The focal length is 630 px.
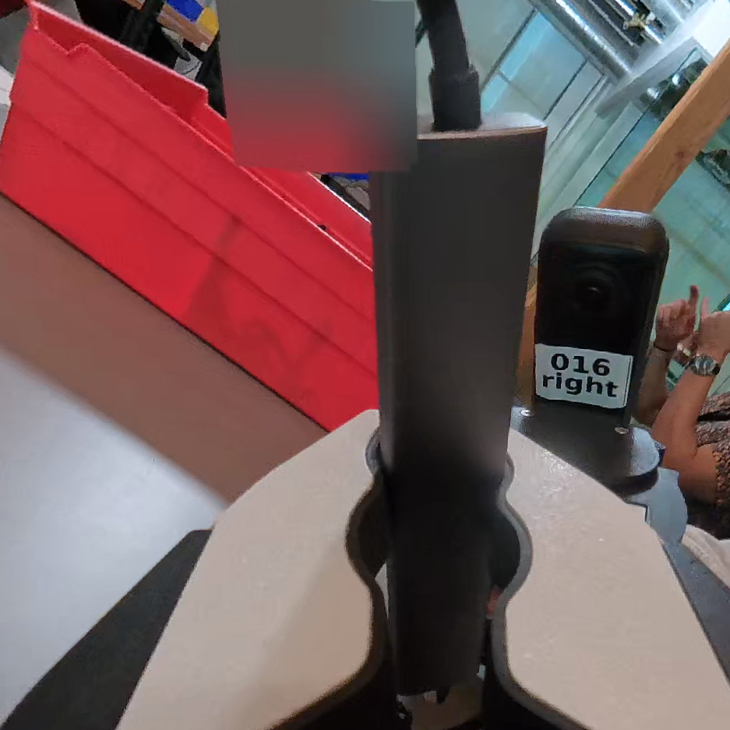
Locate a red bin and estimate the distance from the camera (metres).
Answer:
[158, 185], 0.400 metres

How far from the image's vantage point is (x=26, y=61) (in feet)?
1.31

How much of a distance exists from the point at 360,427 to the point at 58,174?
359 mm

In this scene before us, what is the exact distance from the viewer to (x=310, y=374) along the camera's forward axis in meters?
0.41

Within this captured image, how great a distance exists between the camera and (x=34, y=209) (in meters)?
0.43

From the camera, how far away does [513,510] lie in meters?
0.09

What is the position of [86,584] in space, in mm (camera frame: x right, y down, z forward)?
(-88, 73, 207)

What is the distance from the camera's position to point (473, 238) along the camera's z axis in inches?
3.22

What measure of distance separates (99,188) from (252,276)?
0.10 m

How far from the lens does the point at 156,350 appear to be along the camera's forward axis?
1.239 ft

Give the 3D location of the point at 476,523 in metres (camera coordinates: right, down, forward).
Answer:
(0.020, 0.028, 0.106)

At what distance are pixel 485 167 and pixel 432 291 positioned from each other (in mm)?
17

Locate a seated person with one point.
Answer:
(717, 452)

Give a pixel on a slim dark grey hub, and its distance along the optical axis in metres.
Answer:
(458,306), 0.087 metres

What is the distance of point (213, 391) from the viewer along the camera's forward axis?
0.37 m

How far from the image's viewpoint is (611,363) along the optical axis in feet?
0.80
